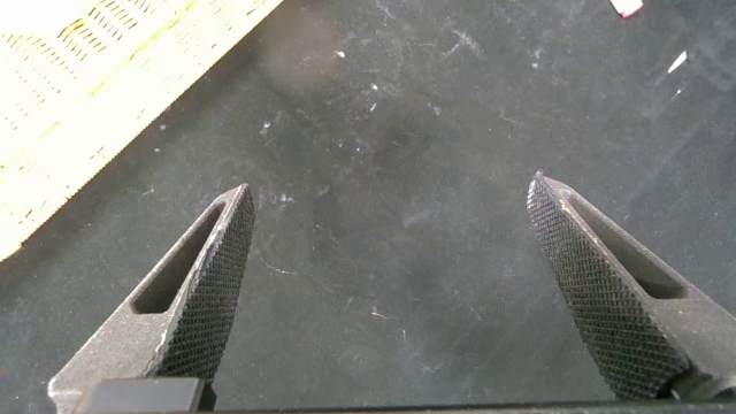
[INFO] camera-to-spot at (357, 211) distance: 26.8 cm
[INFO] point-to-point distance the spot at (282, 392)–the spot at (436, 122): 22.0 cm
[INFO] which farther the spot at (198, 242) or the spot at (374, 247): the spot at (374, 247)
[INFO] the spot at (404, 119) observed depth: 27.7 cm
